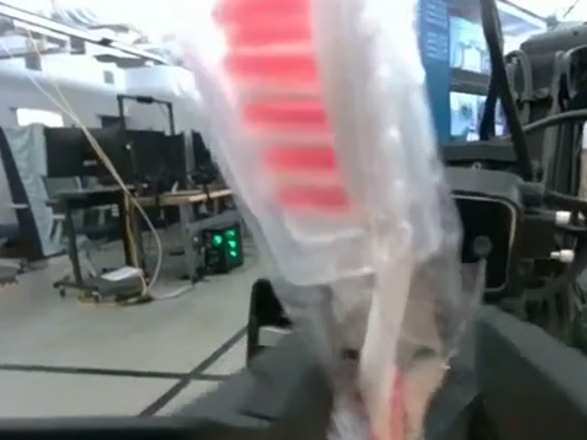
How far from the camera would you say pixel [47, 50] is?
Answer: Estimated at 5613 millimetres.
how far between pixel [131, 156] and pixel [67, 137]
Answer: They're about 507 millimetres apart.
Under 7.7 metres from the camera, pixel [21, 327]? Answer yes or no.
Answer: Yes.
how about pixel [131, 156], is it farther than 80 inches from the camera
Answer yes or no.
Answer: Yes.
